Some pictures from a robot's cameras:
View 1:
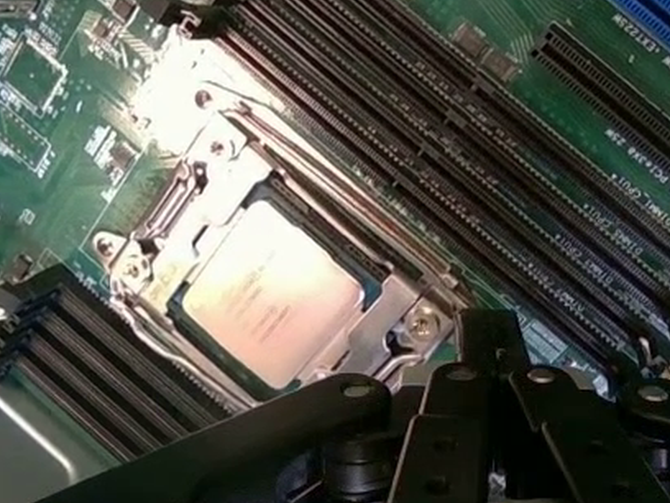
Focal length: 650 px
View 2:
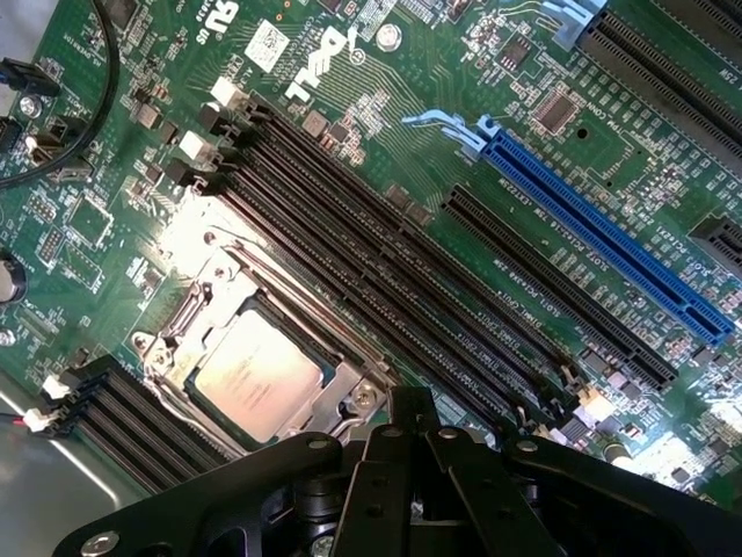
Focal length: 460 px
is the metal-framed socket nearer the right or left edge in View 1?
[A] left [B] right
[A]
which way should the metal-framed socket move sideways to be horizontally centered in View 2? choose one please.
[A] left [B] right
[B]
